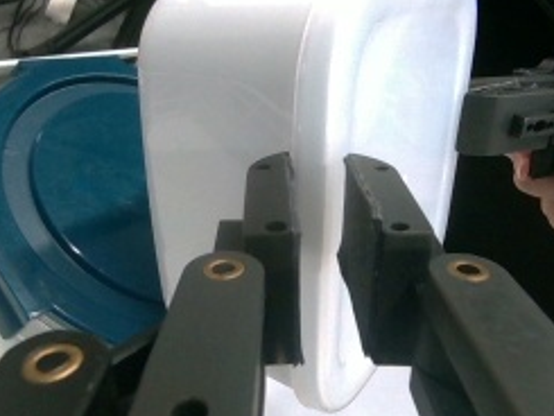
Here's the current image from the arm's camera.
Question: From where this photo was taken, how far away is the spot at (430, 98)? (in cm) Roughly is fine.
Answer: approx. 19 cm

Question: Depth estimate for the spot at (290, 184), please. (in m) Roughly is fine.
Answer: approx. 0.10 m

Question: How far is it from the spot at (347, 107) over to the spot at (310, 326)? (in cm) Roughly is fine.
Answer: approx. 6 cm

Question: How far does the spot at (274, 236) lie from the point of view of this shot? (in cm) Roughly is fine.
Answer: approx. 8 cm

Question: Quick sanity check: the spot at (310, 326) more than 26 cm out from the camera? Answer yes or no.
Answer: no

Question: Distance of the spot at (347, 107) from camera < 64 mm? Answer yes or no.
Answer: no

